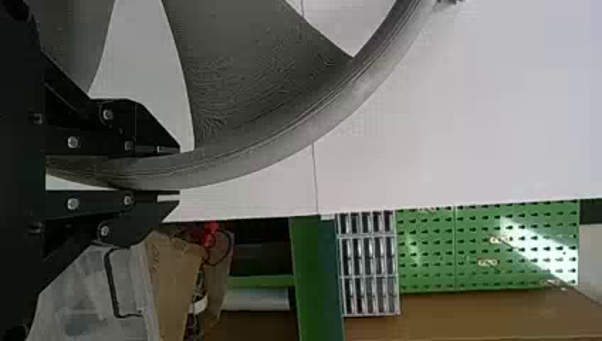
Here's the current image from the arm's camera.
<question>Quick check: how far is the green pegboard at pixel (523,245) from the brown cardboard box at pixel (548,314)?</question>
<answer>0.267 metres</answer>
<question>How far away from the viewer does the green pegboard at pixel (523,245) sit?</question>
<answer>1.268 metres</answer>
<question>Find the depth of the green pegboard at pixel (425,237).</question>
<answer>1.307 metres</answer>
